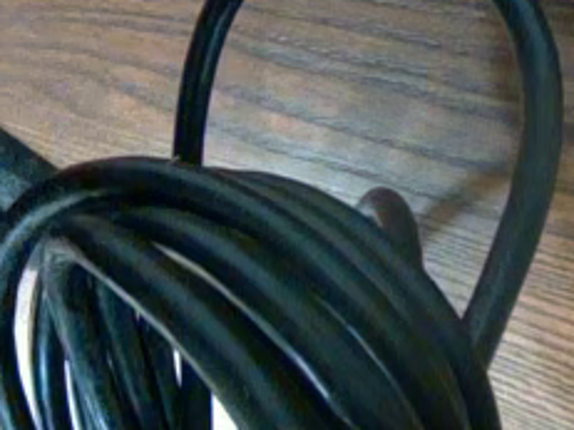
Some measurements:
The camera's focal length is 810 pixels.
Query: What's the camera's distance to the point at column 510, row 135? Report lengths in centimeters. A rough figure will do.
Result: 16 cm
Query: Let me know whether the point at column 137, row 187 is farther from the camera than 20 cm. (yes/no)
Result: no
Query: Camera-wise, the point at column 259, row 359 or the point at column 311, row 8, which is closer?
Result: the point at column 259, row 359
